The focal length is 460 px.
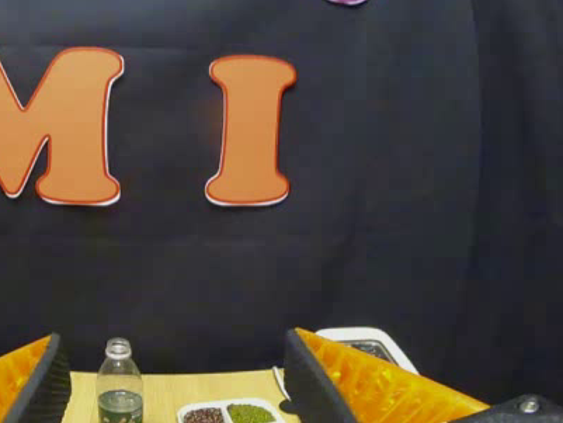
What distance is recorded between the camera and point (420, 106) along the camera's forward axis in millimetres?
915

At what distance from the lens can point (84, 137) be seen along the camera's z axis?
2.212ft

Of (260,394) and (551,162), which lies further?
(551,162)

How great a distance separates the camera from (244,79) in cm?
77.3

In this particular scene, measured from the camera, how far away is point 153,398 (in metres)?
0.650

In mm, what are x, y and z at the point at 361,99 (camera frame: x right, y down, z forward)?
(168, -246, 868)

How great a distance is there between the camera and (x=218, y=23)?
732 millimetres

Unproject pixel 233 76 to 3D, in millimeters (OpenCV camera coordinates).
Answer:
(-80, -271, 763)

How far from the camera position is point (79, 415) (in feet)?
1.852

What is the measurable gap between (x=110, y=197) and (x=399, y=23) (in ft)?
2.381

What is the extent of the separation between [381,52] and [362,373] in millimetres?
877

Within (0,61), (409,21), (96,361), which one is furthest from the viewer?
(409,21)

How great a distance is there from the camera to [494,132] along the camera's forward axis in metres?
0.939

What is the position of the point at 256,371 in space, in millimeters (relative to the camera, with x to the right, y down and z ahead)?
(-30, 330, 771)

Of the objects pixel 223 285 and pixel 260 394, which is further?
pixel 223 285

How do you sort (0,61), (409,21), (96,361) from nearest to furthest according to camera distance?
(0,61)
(96,361)
(409,21)

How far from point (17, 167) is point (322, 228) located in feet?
1.877

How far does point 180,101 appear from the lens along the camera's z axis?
73.5 centimetres

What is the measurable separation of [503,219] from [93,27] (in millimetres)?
934

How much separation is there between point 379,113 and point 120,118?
1.685ft

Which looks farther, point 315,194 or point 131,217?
point 315,194

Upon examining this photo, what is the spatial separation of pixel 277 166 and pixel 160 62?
30.0 centimetres

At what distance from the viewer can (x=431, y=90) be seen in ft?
3.020
